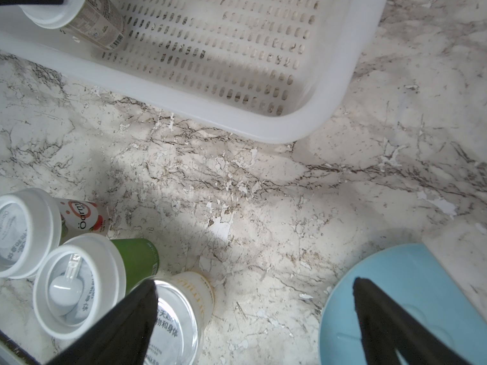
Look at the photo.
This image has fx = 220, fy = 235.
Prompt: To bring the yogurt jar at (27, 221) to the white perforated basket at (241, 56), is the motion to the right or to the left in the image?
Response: right

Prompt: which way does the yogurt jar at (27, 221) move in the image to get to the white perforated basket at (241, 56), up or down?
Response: up

